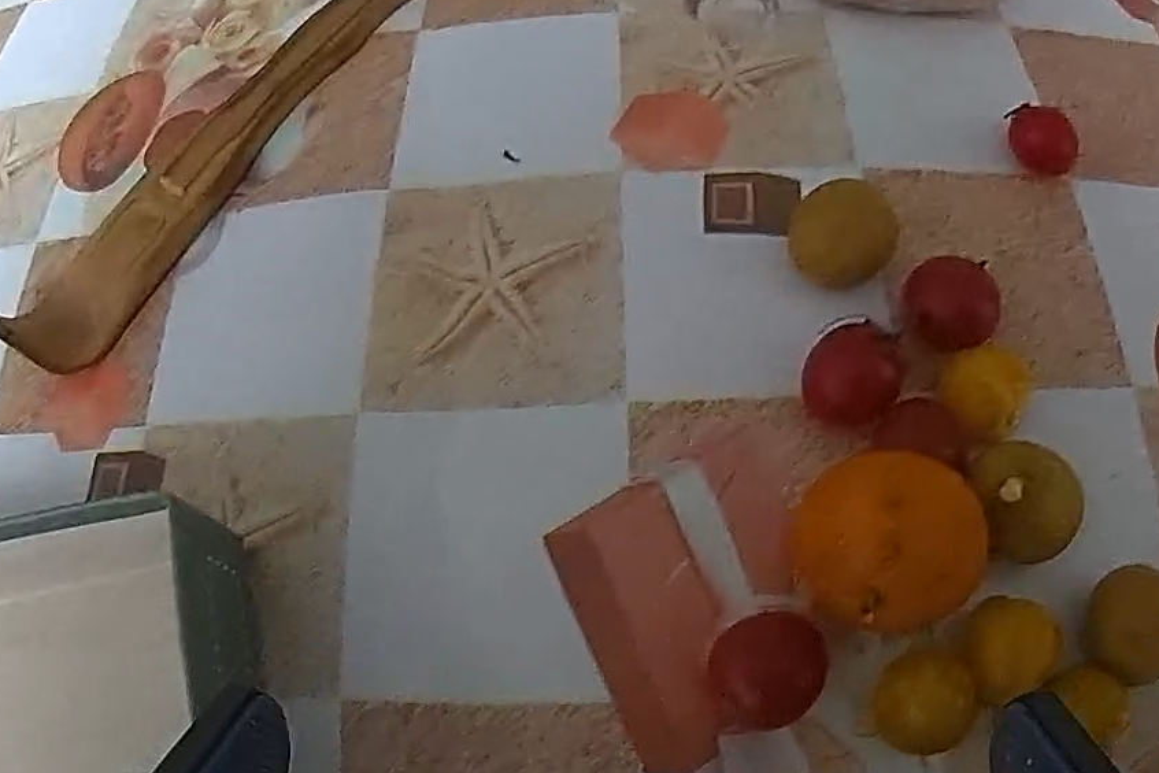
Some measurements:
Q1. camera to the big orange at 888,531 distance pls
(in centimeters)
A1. about 14.9 centimeters

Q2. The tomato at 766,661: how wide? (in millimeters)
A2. about 23 millimeters

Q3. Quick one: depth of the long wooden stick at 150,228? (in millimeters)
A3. about 208 millimeters

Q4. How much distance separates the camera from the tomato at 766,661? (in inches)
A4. about 6.0 inches

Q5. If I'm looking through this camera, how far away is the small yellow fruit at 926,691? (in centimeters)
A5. about 15.1 centimeters

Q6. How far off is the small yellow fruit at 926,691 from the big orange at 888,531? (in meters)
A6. about 0.033 meters

